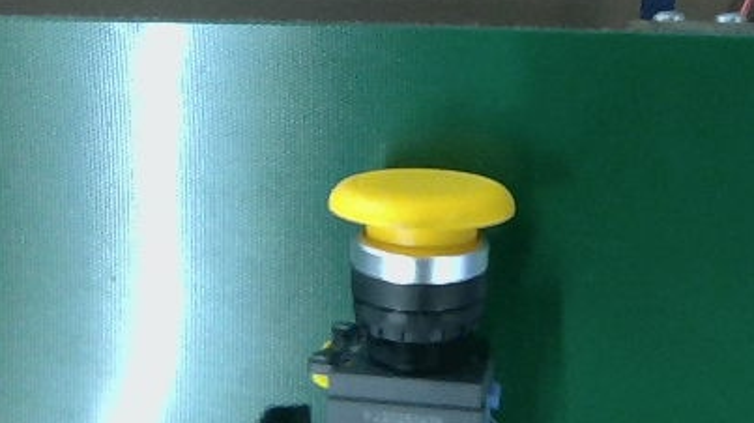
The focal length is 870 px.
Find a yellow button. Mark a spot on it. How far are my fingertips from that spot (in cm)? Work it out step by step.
Where the fingertips would meet: pixel (572, 422), depth ≈ 16.0 cm
Yellow button: pixel (406, 206), depth ≈ 18.2 cm
Ahead = object depth − fingertip depth = 18.2 − 16.0 = 2.2 cm
Right of the fingertips ≈ -3.3 cm
Down from the fingertips ≈ -3.7 cm
Total distance = √(ahead² + right² + down²) = √(2.2² + (-3.3)² + (-3.7)²) = 5.4 cm
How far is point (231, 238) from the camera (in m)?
0.210
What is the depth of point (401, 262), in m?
0.180
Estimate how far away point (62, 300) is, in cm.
21.3
